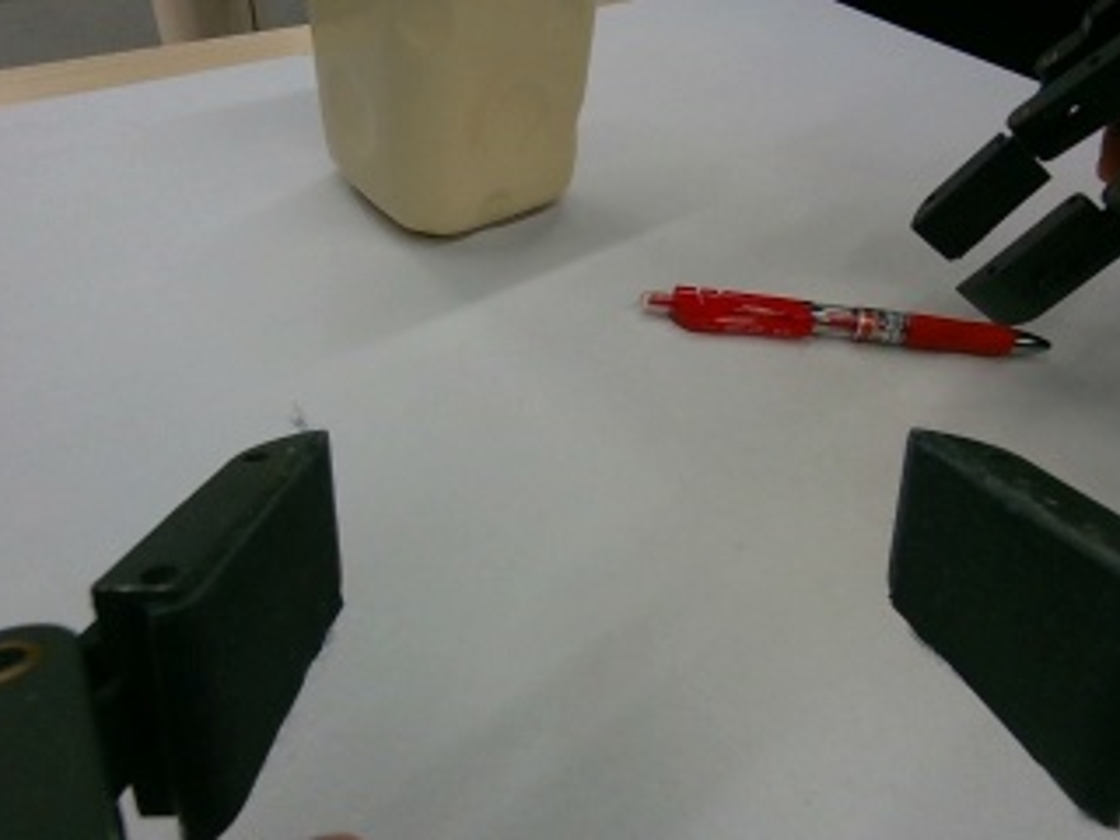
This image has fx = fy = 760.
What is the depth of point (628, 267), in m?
0.297
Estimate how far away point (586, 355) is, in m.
0.257
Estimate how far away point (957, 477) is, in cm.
8.3
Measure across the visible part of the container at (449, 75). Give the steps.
True size ≈ 9.7 cm
Edges: (323, 117), (575, 117)
Apparent size = 575 - 323 = 252 px
